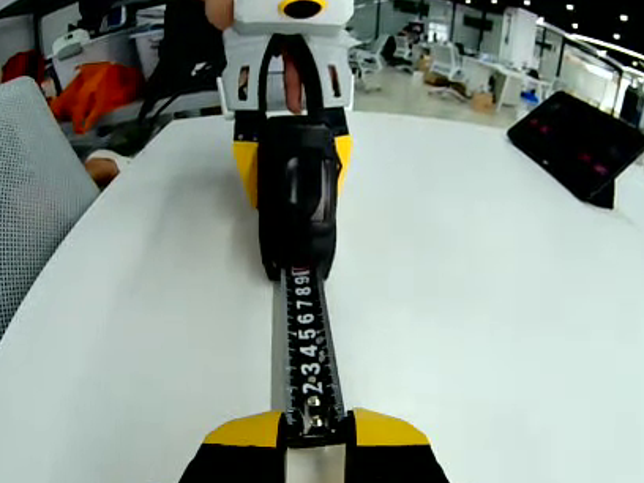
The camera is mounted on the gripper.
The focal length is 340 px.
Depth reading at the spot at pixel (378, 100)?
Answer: Around 342.3 centimetres
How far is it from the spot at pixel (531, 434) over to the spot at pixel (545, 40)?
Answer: Around 628.0 centimetres
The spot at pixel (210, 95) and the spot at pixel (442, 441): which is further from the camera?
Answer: The spot at pixel (210, 95)
